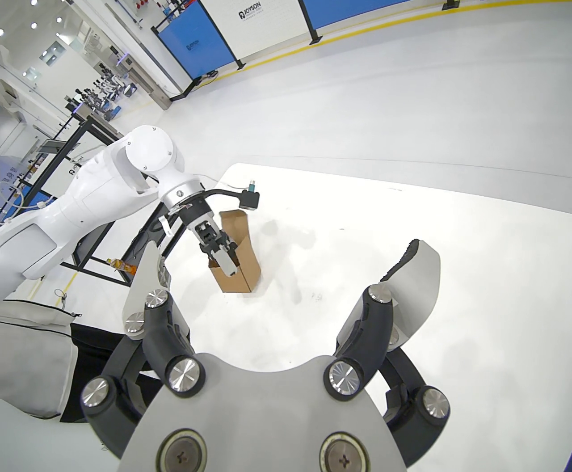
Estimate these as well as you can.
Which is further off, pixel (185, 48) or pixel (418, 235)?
pixel (185, 48)

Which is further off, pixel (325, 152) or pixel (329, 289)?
pixel (325, 152)

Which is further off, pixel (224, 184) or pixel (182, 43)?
pixel (182, 43)

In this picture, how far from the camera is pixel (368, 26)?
2.17 m

